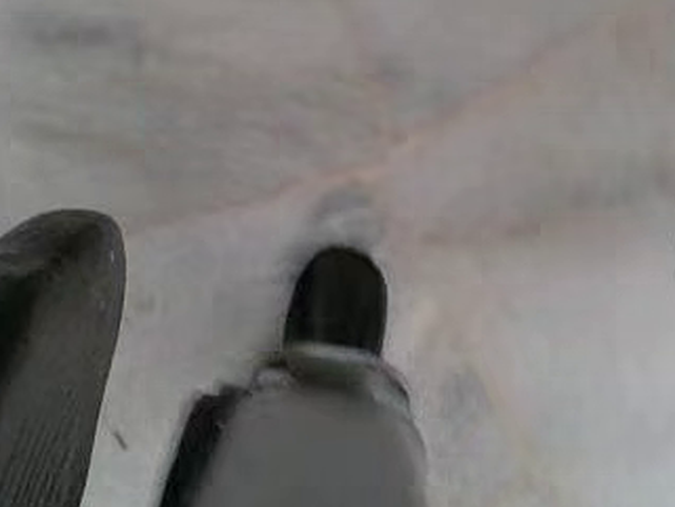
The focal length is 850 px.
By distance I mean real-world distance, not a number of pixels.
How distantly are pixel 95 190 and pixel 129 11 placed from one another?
0.14 meters

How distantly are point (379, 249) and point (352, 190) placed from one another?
0.158 ft

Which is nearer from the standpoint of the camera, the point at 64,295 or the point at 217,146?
the point at 64,295

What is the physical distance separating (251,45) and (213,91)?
0.149 feet

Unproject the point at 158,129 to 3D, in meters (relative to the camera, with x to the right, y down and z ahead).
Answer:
(-0.140, -0.096, 0.637)

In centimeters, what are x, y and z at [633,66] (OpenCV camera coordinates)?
(21.2, -13.6, 61.4)

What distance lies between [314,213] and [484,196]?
12.6 cm

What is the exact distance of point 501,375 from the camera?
0.64 m

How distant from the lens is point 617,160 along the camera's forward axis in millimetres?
621

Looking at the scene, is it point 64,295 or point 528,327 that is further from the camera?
point 528,327

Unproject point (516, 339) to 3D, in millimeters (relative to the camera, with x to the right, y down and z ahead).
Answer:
(128, 61, 634)

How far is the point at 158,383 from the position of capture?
660mm

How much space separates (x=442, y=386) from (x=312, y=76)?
9.79 inches

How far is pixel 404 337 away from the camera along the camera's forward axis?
640 mm

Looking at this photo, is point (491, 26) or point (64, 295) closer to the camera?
point (64, 295)

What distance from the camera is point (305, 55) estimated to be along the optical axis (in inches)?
24.54

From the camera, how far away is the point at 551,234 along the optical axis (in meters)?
0.63

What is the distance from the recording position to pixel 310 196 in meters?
0.64

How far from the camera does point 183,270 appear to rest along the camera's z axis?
648 millimetres

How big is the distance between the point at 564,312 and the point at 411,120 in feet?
0.58

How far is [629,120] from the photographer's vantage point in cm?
61.8
